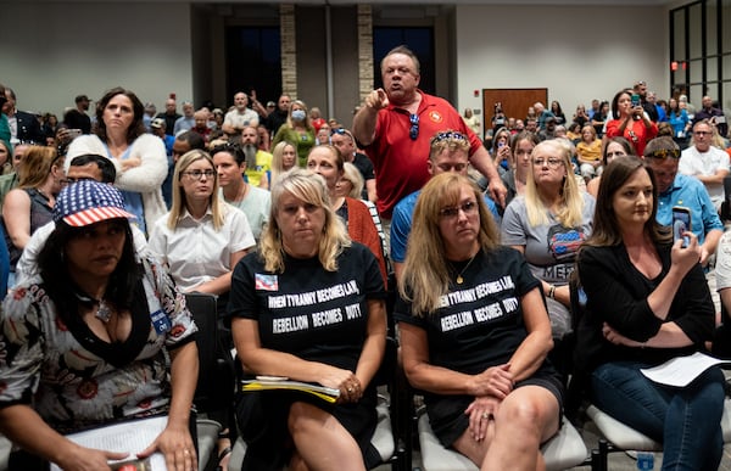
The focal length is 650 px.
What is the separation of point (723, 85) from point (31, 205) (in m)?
15.1

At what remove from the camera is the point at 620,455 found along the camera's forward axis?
8.95ft

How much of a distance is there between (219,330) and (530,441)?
135cm

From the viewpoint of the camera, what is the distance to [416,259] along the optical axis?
2131mm

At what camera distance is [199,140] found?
4473 millimetres

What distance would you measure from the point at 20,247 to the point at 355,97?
12.3 meters

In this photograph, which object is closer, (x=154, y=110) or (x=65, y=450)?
(x=65, y=450)

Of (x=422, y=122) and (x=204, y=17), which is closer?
(x=422, y=122)

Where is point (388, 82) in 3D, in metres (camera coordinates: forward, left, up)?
(3.08, -0.11, 0.73)

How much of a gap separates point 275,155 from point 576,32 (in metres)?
12.4

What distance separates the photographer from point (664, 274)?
2.19 m

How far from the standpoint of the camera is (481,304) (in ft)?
6.75

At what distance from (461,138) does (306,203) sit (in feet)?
3.02

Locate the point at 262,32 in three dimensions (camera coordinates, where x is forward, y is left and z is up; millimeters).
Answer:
(15617, 2482, 4906)

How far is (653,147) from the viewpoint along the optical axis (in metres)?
3.38

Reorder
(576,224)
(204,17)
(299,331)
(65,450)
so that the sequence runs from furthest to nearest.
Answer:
(204,17), (576,224), (299,331), (65,450)

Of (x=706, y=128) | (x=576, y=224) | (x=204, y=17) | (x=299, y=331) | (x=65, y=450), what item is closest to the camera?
(x=65, y=450)

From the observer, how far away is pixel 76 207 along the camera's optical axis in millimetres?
1637

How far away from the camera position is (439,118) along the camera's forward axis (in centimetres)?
311

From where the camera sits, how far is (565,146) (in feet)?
10.1

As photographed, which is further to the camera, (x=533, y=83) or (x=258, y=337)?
(x=533, y=83)

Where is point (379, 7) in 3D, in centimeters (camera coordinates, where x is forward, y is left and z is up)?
(1505, -33, 530)

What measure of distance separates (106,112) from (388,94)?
4.61 ft
